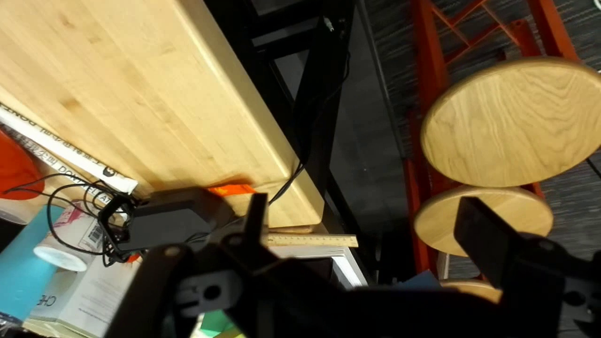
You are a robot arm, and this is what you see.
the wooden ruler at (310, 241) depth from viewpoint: 510mm.
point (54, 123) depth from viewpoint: 417mm.
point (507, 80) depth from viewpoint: 633mm.
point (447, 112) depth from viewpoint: 703mm.
